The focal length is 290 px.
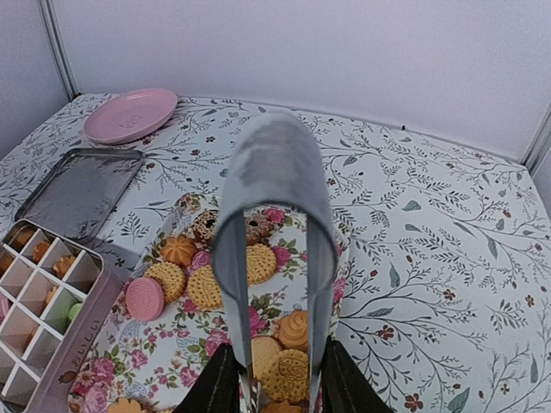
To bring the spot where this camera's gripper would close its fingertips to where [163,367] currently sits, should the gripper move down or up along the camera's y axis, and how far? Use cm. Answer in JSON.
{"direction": "down", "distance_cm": 9.5}

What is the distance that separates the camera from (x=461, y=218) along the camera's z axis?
35.1 centimetres

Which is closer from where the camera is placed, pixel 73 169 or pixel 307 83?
pixel 73 169

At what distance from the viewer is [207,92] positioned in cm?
59.5

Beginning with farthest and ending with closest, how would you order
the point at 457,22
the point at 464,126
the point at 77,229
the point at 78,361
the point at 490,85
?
the point at 464,126 → the point at 490,85 → the point at 457,22 → the point at 77,229 → the point at 78,361

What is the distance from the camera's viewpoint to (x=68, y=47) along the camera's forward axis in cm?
57.9

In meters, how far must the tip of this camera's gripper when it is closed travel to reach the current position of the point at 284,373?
0.15

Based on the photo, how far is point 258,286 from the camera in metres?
0.29

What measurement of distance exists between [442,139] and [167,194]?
50.4 cm

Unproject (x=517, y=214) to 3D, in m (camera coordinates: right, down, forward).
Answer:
(0.380, 0.016, 0.354)

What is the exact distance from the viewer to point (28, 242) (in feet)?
0.85

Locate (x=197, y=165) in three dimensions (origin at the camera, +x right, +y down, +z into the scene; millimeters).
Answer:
(-117, -58, 424)

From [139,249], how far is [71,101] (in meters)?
0.60

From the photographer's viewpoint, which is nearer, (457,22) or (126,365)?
(126,365)

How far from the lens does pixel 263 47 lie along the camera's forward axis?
0.50 m

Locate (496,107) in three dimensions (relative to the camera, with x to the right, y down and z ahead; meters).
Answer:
(0.419, -0.184, 0.430)

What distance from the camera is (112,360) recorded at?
0.734 feet

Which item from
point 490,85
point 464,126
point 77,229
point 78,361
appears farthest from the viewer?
point 464,126

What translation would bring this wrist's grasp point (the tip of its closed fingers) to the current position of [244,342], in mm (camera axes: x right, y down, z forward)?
(-11, -13, -16)

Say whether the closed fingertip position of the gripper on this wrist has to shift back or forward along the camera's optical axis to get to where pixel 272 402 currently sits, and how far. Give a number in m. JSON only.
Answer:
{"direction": "forward", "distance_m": 0.108}

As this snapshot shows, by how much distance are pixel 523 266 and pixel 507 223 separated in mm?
76

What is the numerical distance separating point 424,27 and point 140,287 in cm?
55.0

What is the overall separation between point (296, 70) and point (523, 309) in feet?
1.73

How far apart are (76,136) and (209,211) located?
16.04 inches

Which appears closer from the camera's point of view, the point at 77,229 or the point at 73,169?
the point at 77,229

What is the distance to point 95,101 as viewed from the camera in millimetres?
617

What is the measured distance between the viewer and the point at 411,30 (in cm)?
39.7
